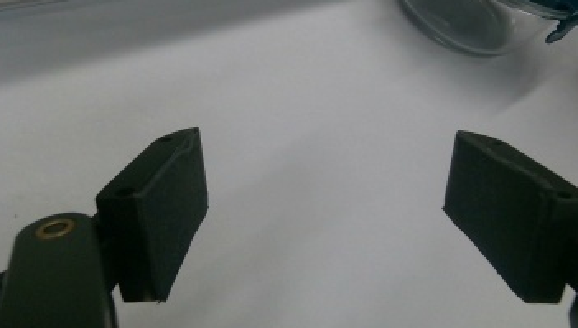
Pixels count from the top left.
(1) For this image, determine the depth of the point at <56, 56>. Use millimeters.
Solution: The point at <56, 56> lies at roughly 179 millimeters from the camera.
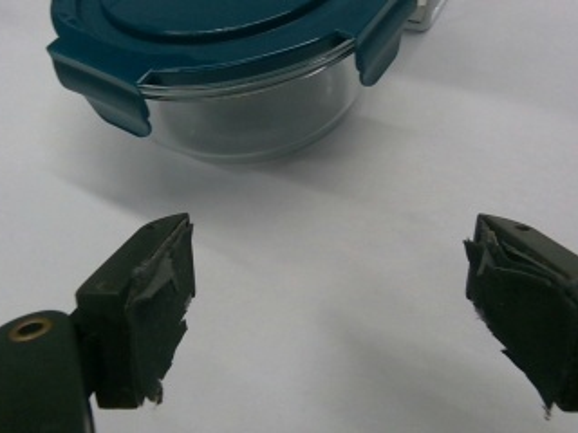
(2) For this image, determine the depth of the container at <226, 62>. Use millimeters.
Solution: The container at <226, 62> lies at roughly 133 millimeters from the camera.
